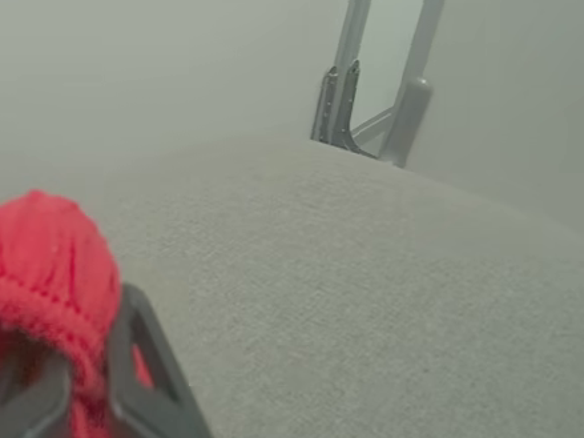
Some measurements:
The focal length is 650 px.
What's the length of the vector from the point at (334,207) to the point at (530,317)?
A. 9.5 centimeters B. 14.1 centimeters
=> B
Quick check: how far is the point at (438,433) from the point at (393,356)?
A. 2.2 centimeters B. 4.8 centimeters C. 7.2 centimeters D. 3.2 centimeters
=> B
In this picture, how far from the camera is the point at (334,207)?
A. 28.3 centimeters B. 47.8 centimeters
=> B
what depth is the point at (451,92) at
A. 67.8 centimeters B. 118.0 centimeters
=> B
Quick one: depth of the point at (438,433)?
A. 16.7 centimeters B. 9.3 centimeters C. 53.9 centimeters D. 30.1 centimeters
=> D
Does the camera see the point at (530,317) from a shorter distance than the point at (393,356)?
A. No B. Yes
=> A
